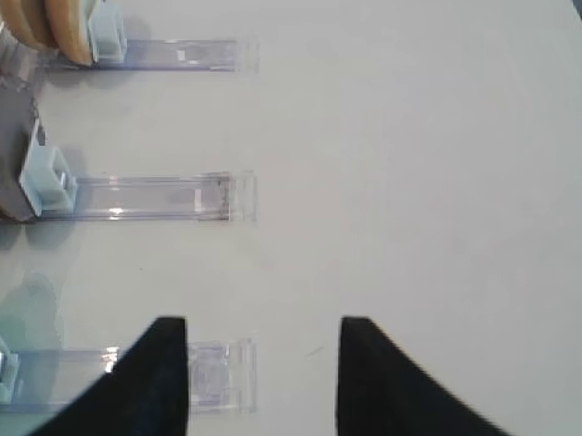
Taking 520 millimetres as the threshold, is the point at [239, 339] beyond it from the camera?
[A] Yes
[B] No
B
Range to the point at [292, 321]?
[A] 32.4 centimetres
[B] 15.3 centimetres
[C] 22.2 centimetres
A
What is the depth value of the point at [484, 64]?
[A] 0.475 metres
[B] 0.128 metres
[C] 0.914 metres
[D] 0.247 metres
A
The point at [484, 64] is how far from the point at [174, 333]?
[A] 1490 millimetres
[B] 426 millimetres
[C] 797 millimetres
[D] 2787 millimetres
B
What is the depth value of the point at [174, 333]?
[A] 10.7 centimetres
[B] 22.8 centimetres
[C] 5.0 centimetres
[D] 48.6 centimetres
A
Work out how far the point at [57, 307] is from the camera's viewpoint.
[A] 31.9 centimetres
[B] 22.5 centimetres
A
